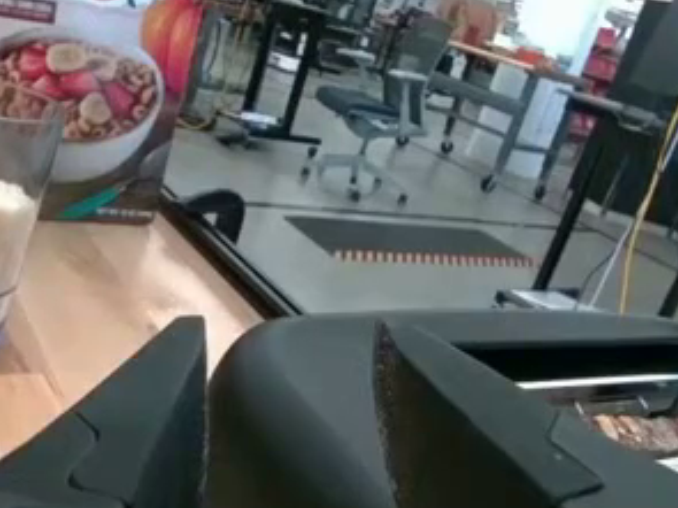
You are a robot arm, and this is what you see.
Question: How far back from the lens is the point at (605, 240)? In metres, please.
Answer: 4.694 m.

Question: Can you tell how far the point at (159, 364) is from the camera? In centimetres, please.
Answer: 8.4 cm.

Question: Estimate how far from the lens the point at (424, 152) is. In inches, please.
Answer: 245.7 in.

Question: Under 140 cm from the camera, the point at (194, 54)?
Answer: Yes.

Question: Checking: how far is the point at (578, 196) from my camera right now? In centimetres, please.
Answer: 376.0 cm.

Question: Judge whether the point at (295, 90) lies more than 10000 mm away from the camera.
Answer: No.

